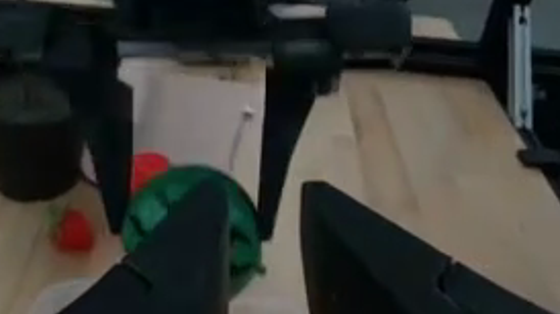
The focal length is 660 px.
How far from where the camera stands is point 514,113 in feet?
2.727

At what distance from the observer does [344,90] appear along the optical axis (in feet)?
2.717

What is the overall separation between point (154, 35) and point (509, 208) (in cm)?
50.8

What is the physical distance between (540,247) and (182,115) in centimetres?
37.7

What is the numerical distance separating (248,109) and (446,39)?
13.58 inches

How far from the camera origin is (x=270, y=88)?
27.0 cm

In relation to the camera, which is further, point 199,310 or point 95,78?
point 95,78

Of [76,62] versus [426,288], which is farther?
[76,62]

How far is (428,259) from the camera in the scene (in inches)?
3.13

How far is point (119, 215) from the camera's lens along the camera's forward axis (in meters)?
0.297

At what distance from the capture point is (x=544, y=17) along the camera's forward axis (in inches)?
129.31

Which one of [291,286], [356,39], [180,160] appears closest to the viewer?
[356,39]

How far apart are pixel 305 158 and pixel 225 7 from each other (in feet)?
1.482

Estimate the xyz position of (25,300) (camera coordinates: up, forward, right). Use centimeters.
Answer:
(-11.1, 49.8, -19.5)

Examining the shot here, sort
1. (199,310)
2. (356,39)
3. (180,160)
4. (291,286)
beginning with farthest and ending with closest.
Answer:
1. (180,160)
2. (291,286)
3. (356,39)
4. (199,310)

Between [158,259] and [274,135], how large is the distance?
0.202 meters

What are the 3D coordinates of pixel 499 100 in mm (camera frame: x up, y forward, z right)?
(72, 865, 273)

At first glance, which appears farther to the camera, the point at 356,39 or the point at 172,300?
the point at 356,39

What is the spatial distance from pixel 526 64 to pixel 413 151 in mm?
215

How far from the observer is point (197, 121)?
28.22 inches

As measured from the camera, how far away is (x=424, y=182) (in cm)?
70.0

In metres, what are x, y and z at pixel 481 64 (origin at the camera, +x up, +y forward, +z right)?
(0.124, 0.901, 0.263)

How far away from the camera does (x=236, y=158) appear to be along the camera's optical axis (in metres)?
0.683
